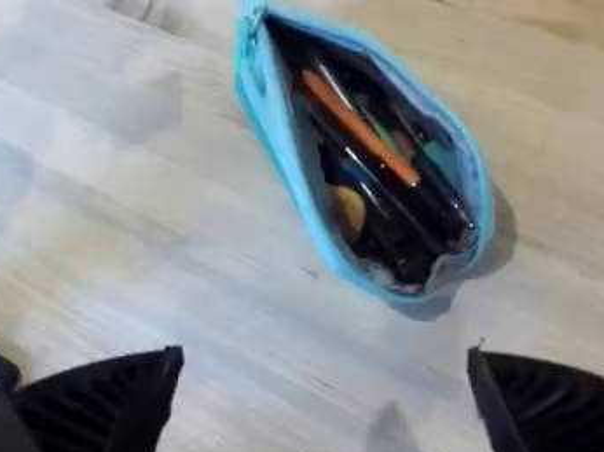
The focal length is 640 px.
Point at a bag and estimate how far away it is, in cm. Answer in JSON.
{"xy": [370, 147], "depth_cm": 39.3}
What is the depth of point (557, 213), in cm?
40.1
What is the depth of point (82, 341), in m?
0.485
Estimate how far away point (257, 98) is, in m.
0.428
